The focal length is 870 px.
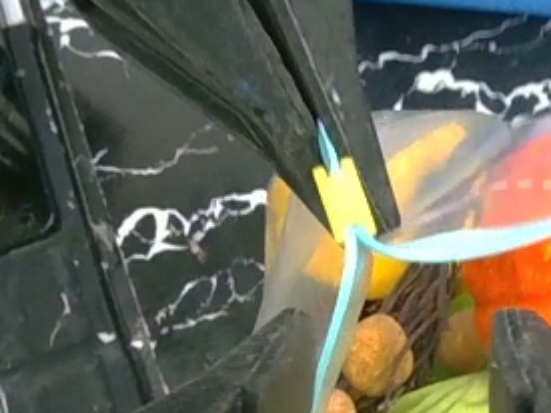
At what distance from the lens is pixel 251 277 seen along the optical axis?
446 mm

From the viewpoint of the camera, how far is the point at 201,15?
0.145 meters

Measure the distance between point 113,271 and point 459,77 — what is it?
0.206m

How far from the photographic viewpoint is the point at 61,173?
48.3 cm

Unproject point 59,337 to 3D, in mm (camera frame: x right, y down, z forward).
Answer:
(-104, 65, 457)

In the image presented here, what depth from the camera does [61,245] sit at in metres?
0.472

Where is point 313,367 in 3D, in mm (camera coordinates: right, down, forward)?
(7, 30, 161)

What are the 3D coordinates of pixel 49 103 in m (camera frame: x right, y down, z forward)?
(-0.117, -0.055, 0.497)

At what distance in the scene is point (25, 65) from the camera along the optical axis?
50.7cm

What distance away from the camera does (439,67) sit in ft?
1.529

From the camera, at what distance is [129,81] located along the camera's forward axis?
49.5cm

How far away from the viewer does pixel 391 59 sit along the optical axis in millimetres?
473

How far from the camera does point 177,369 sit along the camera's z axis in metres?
0.440
